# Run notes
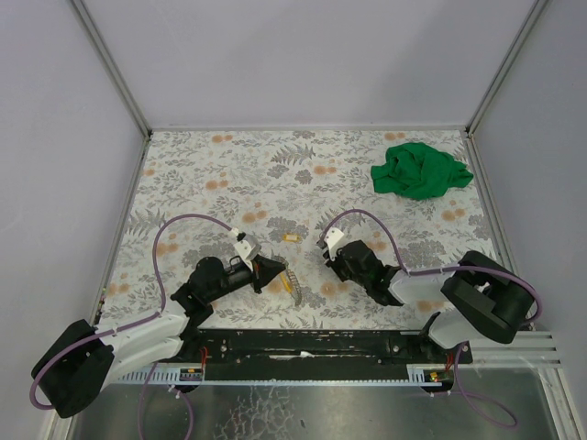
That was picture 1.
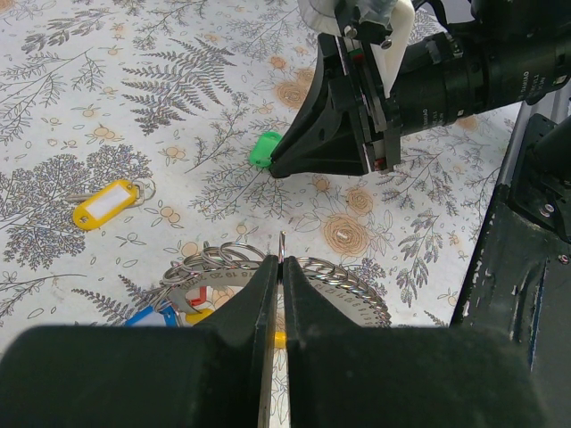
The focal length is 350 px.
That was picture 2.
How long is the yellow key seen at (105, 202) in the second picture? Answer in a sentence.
A ruler laid along the yellow key seen at (105, 202) in the second picture would read about 1.9 in.
